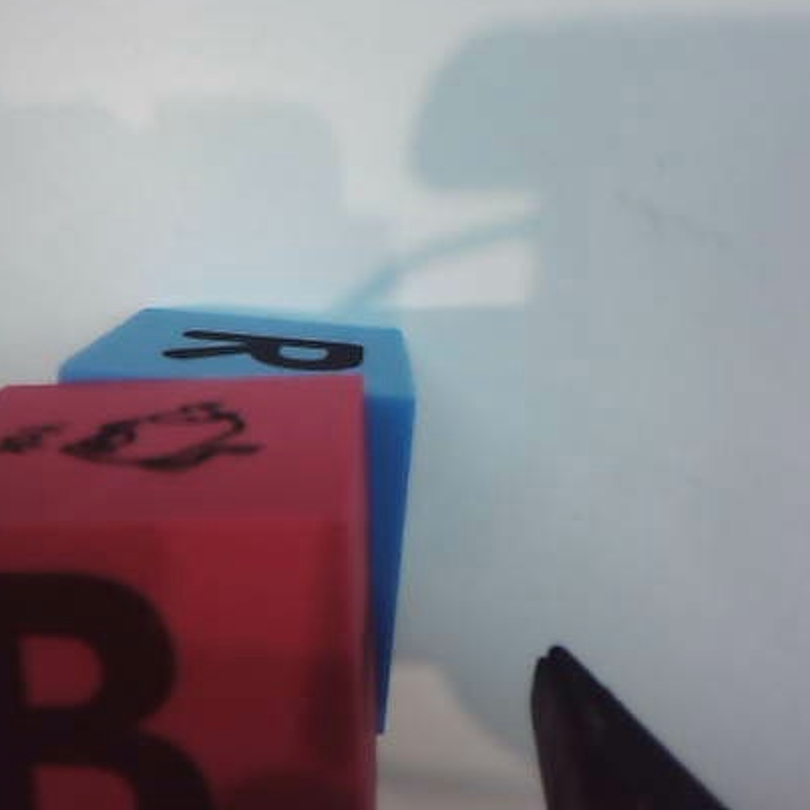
Does the blue block near [161, 342] lie off the gripper's aim line by more than 3 cm? no
Measured from the camera, is the blue block near [161, 342] closer or farther than the red block near [91, 599]? farther
So the gripper's too close to the red block near [91, 599] — which way should it move in the image, up or down? down
